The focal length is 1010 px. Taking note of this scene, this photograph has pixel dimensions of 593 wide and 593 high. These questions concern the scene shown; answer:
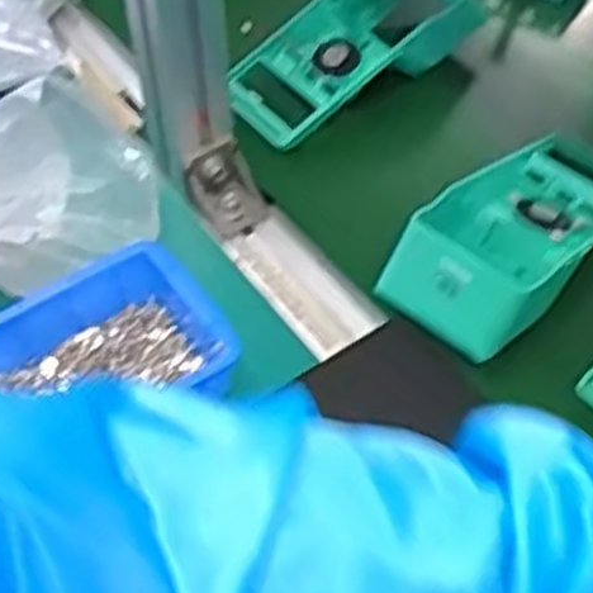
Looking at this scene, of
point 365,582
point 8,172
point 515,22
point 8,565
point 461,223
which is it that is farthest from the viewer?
point 515,22

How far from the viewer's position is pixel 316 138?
26.90 inches

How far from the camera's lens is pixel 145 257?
0.555m

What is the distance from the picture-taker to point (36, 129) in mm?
523

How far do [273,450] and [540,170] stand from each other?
39.6cm

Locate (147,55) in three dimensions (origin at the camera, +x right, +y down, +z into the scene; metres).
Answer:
(-0.083, -0.134, 0.559)

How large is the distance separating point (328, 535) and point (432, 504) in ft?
0.110

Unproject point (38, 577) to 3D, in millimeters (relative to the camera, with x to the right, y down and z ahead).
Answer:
(-65, 71, 253)

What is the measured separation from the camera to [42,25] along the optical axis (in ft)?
2.299

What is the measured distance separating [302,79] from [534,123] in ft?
0.577

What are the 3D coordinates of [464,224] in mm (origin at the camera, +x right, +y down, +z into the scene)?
(99, -42, 603)

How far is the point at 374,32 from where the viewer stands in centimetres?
75.0

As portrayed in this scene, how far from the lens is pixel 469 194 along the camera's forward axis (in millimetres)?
602

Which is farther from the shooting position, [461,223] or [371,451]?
[461,223]

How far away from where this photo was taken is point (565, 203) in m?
0.615

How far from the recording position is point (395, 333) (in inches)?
21.65

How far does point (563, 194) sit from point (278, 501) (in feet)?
1.283

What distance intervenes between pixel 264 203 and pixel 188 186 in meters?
0.051

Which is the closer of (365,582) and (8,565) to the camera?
(8,565)

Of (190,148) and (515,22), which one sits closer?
(190,148)

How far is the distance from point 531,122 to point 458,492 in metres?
0.491

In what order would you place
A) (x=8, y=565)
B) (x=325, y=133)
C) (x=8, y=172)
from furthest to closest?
(x=325, y=133) > (x=8, y=172) > (x=8, y=565)

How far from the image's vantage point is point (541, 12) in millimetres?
787
